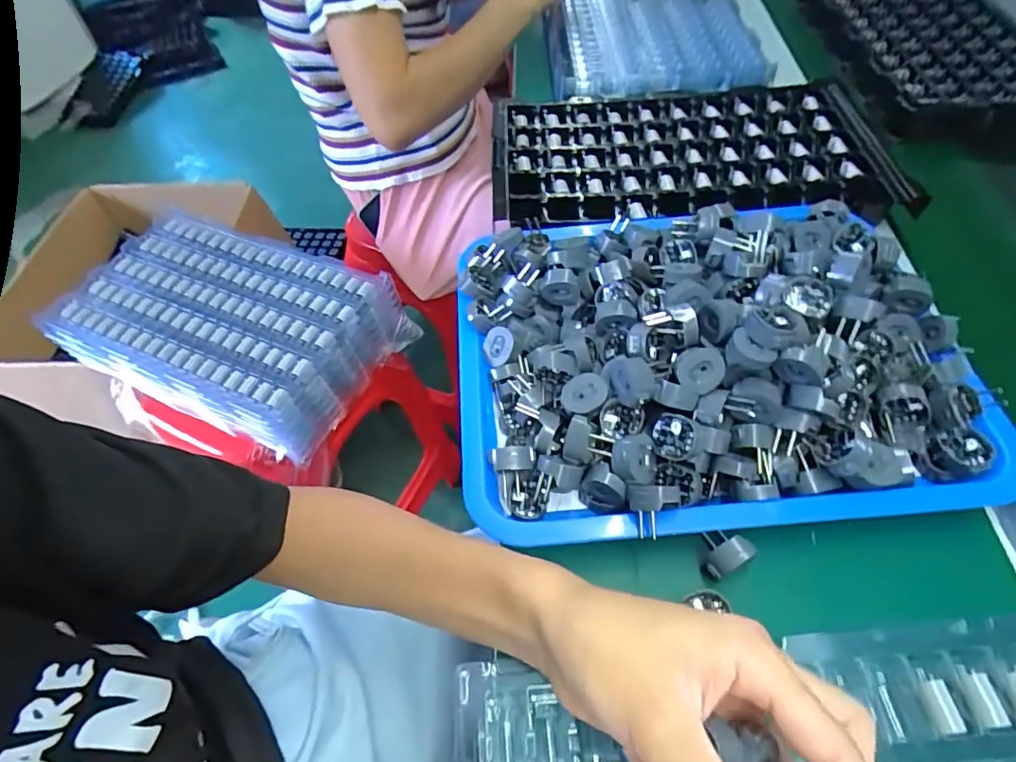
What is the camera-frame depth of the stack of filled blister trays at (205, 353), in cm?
70.7
